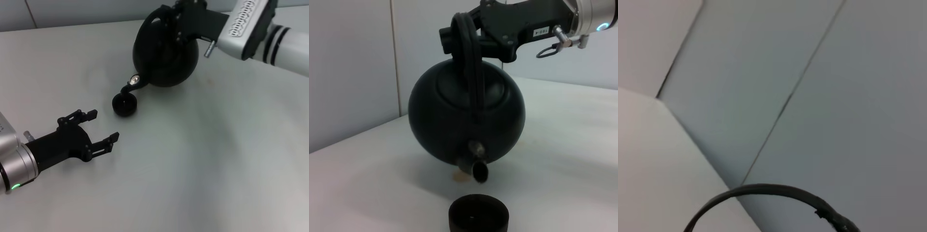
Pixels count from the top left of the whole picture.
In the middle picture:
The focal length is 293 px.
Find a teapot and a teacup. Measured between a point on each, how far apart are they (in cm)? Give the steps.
Teapot: at (466, 113), depth ≈ 26.1 cm
Teacup: at (477, 218), depth ≈ 27.8 cm
Gap in the image plane ≈ 9.9 cm
Depth gap = 27.8 - 26.1 = 1.7 cm
Total distance = √(gap in the image plane² + depth gap²) = √(9.9² + 1.7²) = 10.0 cm
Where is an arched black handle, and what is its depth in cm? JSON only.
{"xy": [470, 53], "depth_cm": 24.3}
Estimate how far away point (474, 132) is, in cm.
26.3
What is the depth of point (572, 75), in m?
0.745
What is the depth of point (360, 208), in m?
0.302
